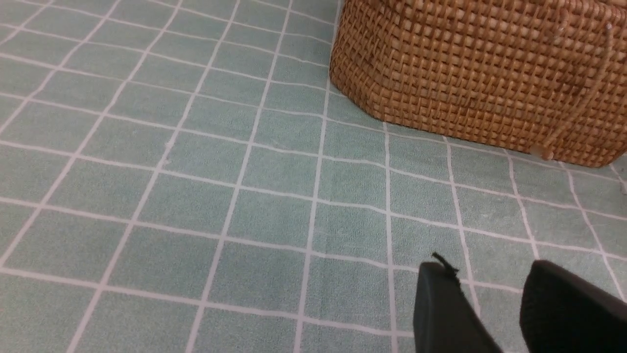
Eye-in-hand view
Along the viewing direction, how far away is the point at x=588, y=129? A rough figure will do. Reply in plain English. Close to 13 inches.
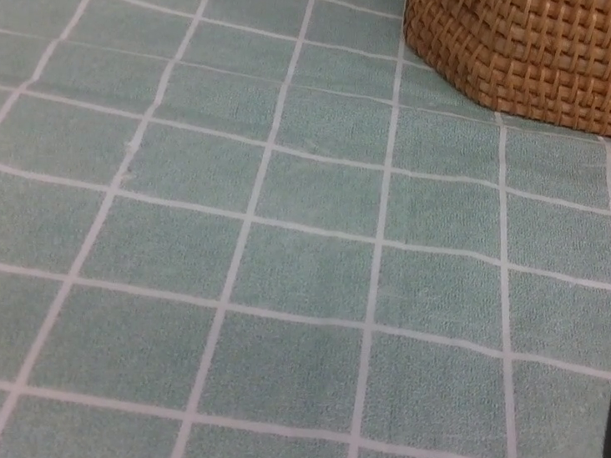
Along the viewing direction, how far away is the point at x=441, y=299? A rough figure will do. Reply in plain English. Close to 10 inches.
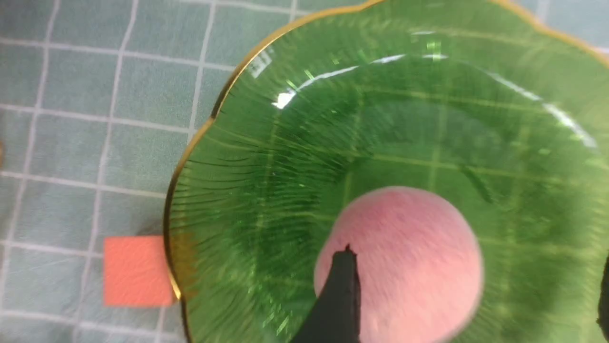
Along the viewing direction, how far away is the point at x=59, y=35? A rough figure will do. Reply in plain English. Close to 11 inches.
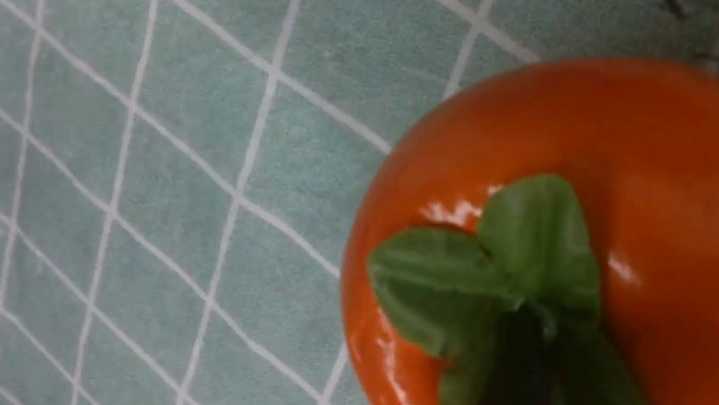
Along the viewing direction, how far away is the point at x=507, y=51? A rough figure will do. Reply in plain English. Close to 7 inches.
